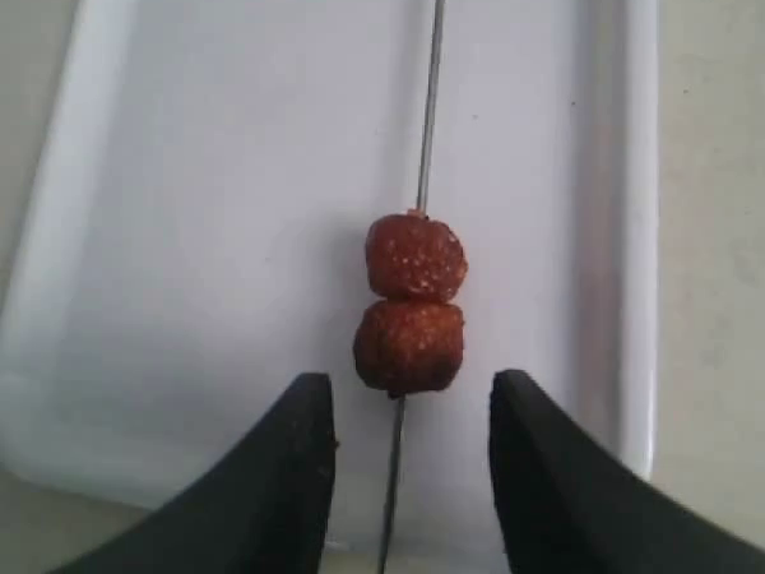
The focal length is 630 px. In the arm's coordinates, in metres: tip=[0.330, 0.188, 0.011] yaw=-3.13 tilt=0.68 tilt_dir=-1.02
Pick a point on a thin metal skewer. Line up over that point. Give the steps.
Thin metal skewer: pixel (389, 509)
Spot straight below the gripper: (460, 414)
Offset right in the picture ≈ -0.016 m
Offset up in the picture ≈ -0.022 m
Picture right, in the arm's axes = (cos(yaw), sin(yaw)) = (cos(-3.13), sin(-3.13)) = (-1.000, -0.012)
Picture up, in the arm's axes = (-sin(yaw), cos(yaw)) = (0.012, -1.000)
Move = offset right * picture right + offset up * picture up = -0.016 * (-1.000, -0.012) + (-0.022) * (0.012, -1.000) = (0.016, 0.022) m
Target = tip + move = (0.330, 0.188) + (0.016, 0.022) = (0.346, 0.210) m
Distance to move = sqrt(0.016^2 + 0.022^2) = 0.027 m
Lined up before moving (within 0.02 m)? 0.027 >= 0.02, so no
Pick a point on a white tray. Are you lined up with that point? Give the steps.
White tray: pixel (233, 137)
Spot straight below the gripper: (460, 414)
Offset right in the picture ≈ -0.073 m
Offset up in the picture ≈ 0.081 m
Picture right, in the arm's axes = (cos(yaw), sin(yaw)) = (cos(-3.13), sin(-3.13)) = (-1.000, -0.012)
Picture up, in the arm's axes = (-sin(yaw), cos(yaw)) = (0.012, -1.000)
Move = offset right * picture right + offset up * picture up = -0.073 * (-1.000, -0.012) + 0.081 * (0.012, -1.000) = (0.074, -0.080) m
Target = tip + move = (0.330, 0.188) + (0.074, -0.080) = (0.404, 0.108) m
Distance to move = sqrt(0.074^2 + (-0.080)^2) = 0.109 m
Lined up (within 0.02 m)? 0.109 >= 0.02, so no
